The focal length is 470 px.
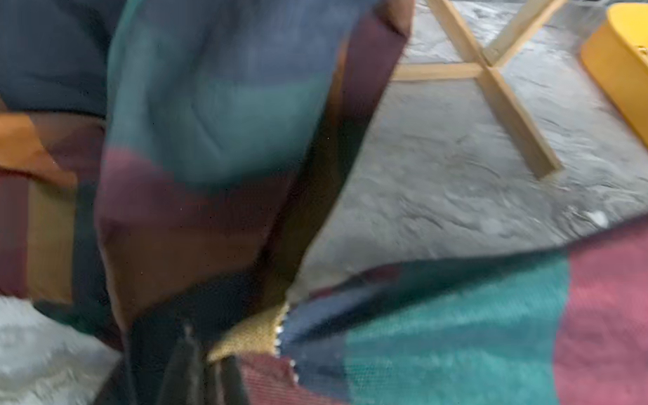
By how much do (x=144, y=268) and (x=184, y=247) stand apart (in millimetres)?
24

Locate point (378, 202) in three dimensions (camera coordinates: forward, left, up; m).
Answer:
(0.468, -0.045, 0.004)

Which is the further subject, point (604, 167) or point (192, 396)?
point (604, 167)

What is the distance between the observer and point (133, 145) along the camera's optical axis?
0.568ft

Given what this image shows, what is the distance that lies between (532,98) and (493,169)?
0.458ft

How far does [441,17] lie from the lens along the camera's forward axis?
25.22 inches

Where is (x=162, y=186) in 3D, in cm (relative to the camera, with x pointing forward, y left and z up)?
(18.7, 6.7, 0.6)

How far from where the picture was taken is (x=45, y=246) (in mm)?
311

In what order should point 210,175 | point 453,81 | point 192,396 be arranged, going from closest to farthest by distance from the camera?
point 192,396 < point 210,175 < point 453,81

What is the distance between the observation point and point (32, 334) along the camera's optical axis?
1.002 feet

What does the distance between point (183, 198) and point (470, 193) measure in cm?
37.8

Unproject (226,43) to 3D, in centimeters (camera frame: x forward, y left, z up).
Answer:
(13.5, 2.9, 4.5)

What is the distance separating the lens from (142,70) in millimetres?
155

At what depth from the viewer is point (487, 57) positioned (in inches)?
23.25

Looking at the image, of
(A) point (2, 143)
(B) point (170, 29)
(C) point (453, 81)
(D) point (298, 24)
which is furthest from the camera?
(C) point (453, 81)

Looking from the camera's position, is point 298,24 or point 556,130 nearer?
point 298,24

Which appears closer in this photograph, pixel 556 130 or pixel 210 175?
pixel 210 175

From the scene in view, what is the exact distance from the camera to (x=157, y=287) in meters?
0.234

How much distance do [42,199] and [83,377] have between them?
0.118 meters

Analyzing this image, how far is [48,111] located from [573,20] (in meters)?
0.738

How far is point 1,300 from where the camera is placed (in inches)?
11.99

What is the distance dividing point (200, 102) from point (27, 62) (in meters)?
0.244

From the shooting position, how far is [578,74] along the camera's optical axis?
2.260ft
